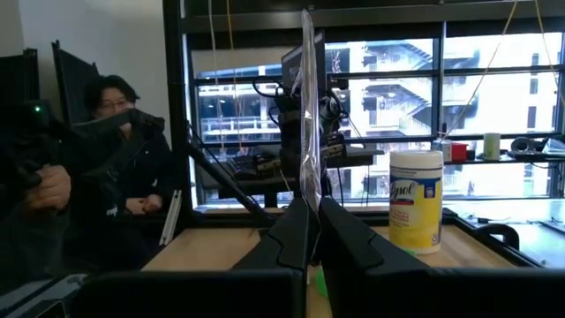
point (358, 78) camera range (metres): 3.65
depth order point (331, 53) vs point (50, 302) - farther: point (331, 53)
measured distance point (358, 78) to point (331, 53) (metres): 0.47
point (197, 193) depth value (metres): 0.80
